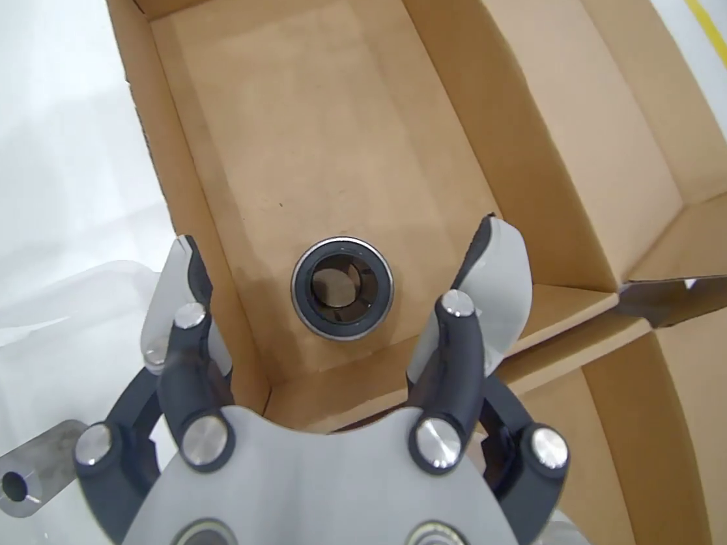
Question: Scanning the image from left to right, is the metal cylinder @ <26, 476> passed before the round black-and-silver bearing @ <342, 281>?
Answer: yes

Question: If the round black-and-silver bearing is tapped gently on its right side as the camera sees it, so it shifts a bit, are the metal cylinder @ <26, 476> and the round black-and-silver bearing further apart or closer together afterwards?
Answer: closer together

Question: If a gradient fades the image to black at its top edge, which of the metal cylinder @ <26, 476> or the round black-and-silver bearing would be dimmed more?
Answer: the round black-and-silver bearing

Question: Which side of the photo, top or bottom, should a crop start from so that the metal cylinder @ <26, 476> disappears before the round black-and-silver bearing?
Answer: bottom

